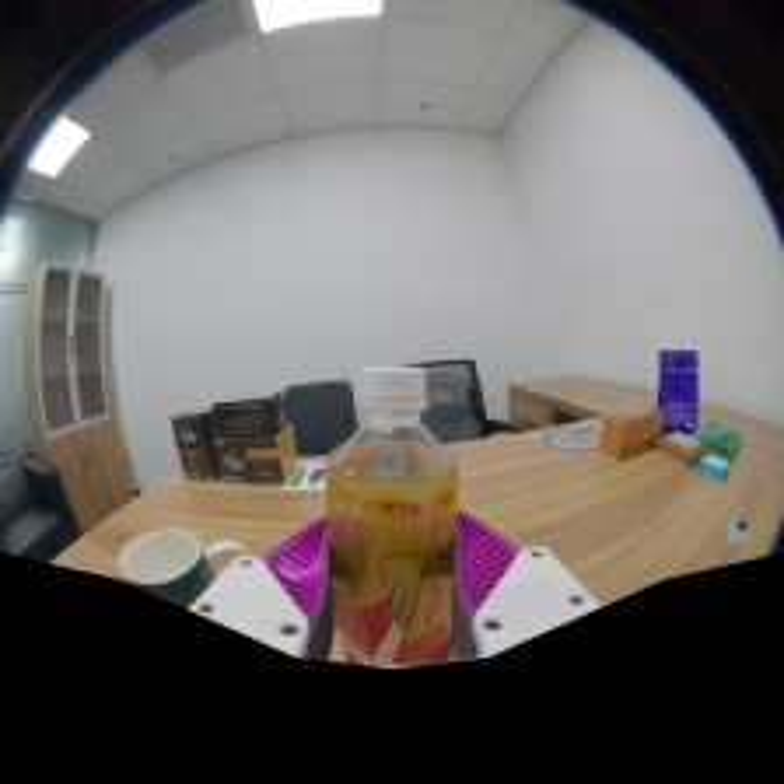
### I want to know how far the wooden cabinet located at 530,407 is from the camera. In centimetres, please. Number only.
120.3

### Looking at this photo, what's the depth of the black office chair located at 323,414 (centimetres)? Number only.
150.1

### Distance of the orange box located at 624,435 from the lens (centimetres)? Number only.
42.9

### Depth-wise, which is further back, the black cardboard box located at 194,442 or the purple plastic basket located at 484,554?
black cardboard box

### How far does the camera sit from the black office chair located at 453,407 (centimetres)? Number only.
133.2

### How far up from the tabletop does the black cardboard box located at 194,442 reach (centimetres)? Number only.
14.9

